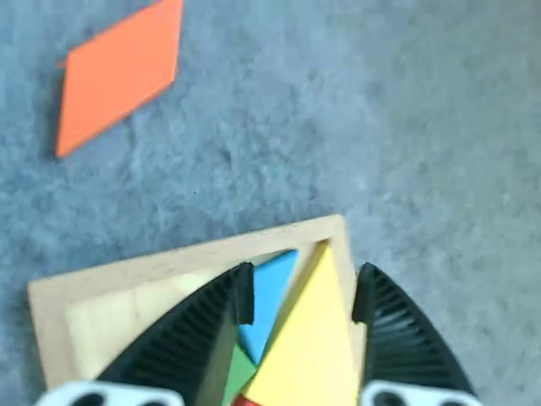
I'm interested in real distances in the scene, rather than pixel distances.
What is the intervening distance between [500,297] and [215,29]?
0.673 ft

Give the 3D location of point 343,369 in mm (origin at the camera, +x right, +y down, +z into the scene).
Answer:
(27, 71, 163)

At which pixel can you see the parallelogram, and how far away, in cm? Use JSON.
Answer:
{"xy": [118, 72], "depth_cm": 13.1}

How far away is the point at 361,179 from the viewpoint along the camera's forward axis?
182mm

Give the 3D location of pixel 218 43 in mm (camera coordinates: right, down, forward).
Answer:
(-25, -65, 155)

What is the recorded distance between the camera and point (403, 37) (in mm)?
196

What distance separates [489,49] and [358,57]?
94mm

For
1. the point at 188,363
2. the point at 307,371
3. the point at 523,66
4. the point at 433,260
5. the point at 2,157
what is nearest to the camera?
the point at 188,363

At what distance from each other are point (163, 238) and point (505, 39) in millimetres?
226

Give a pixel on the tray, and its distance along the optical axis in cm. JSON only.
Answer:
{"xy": [169, 267], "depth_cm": 13.8}

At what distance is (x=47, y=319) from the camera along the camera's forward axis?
0.402 ft

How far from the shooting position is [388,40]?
191 mm

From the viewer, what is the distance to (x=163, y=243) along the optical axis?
0.476 feet

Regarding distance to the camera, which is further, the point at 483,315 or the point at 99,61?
the point at 483,315

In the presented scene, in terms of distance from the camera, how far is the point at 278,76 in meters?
0.166

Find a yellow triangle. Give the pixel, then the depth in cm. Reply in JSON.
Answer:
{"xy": [308, 338], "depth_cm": 15.6}

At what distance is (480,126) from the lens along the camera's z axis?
8.52 inches

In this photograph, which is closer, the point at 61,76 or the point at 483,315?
the point at 61,76

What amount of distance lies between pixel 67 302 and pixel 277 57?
125 millimetres

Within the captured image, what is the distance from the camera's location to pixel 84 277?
0.128 m
